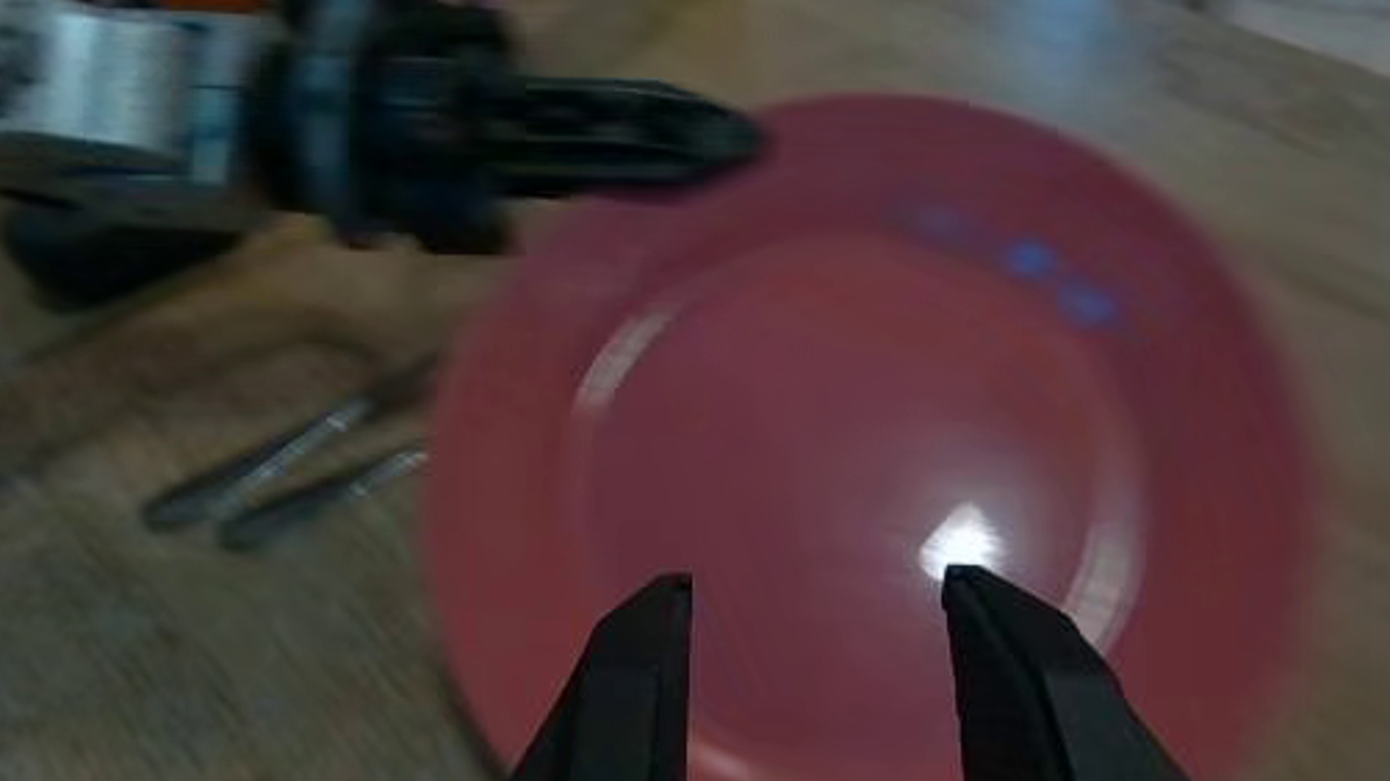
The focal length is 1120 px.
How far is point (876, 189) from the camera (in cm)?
32.4
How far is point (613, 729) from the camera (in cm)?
7.9
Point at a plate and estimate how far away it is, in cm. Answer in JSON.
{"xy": [870, 508], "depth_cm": 29.3}
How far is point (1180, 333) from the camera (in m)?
0.294
